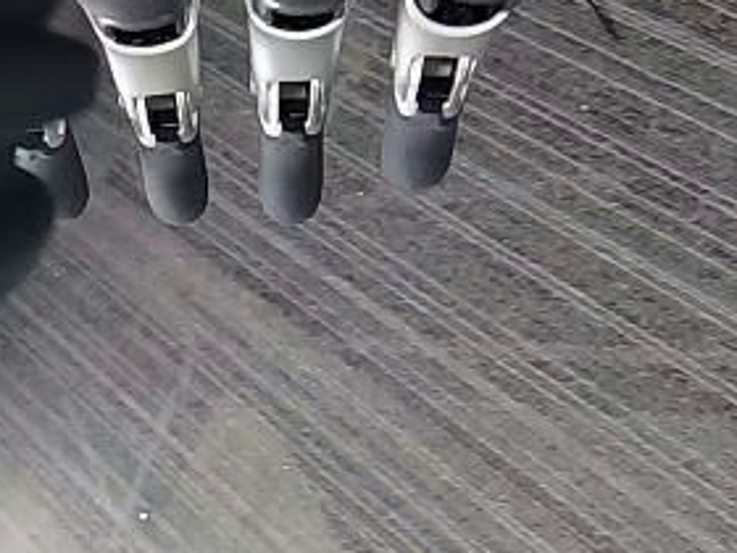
Q1. Work out how far the spot at pixel (x=506, y=535) is from the camera's viewpoint.
[A] 778 millimeters
[B] 422 millimeters
A1. A

Q2. Tell me how far it is between the spot at pixel (x=609, y=509) and the spot at pixel (x=309, y=422).
[A] 169 millimeters
[B] 521 millimeters
[C] 297 millimeters
A2. C

Q3. Let me check the distance from the spot at pixel (x=454, y=225) to the spot at pixel (x=506, y=535).
[A] 286 millimeters
[B] 919 millimeters
[C] 512 millimeters
A3. A

